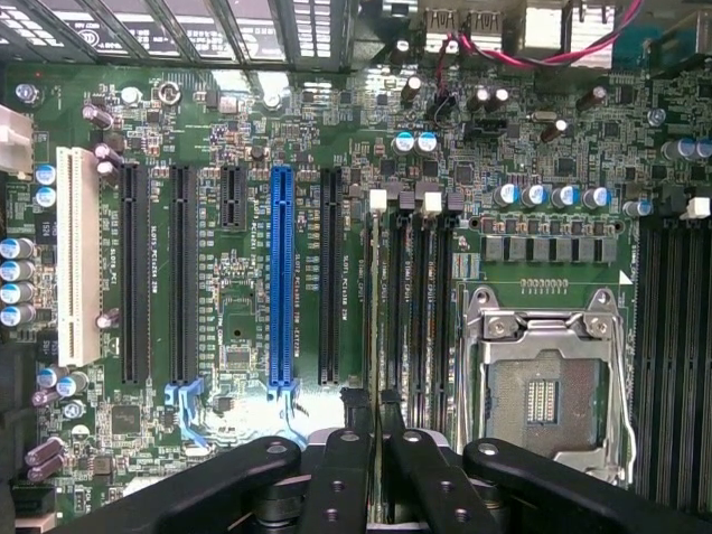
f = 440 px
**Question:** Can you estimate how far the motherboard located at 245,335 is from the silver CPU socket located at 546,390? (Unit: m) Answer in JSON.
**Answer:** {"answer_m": 0.135}

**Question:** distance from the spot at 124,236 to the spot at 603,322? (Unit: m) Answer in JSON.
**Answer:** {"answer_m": 0.209}

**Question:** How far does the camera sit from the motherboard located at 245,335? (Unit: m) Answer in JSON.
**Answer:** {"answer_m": 0.189}

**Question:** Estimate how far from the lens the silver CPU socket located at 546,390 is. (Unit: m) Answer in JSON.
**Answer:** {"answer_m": 0.195}

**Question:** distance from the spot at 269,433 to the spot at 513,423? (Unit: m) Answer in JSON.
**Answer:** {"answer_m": 0.108}

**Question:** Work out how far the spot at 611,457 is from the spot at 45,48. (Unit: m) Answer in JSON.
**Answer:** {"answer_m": 0.293}

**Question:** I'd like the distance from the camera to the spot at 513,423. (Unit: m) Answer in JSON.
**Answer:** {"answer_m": 0.195}

